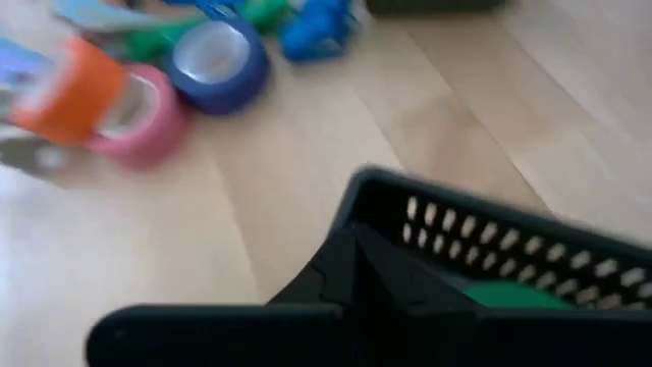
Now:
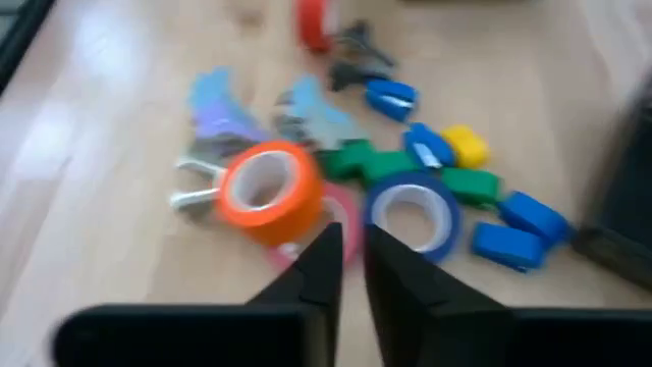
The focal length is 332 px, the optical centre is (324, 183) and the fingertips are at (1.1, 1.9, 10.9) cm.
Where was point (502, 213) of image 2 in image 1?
[297, 15]
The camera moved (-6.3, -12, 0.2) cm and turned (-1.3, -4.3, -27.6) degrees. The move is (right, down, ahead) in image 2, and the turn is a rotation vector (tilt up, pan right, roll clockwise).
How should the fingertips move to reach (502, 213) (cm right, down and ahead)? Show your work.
Same point in image 1: (297, 15)
Lens distortion: small
Without the rotation = (297, 15) rotated by (1.3, 4.3, 27.6) degrees = (405, 17)
Parallax in y = 17 - 213 = -196 px
Pixels from centre = 17 - 183 = -166 px
Depth = (focal length * move down - pixels from centre * move ahead) / parallax = (332 * (-12) - (-166) * 0.2) / (-196) = (-3984 - (-33.2)) / (-196) = -3950.8 / (-196) = 20.2 cm
Right of the camera = (x - centre x) * depth / focal length = (502 - 324) * 20.2 / 332 = 10.8 cm
Down from the camera = (y - centre y) * depth / focal length = (213 - 183) * 20.2 / 332 = 1.8 cm
From the fingertips = (right, down, depth) - fingertips = (10.8, 1.8, 20.2) - (1.1, 1.9, 10.9) = (9.7, -0.1, 9.3) cm
Is that point where the fingertips would close? no
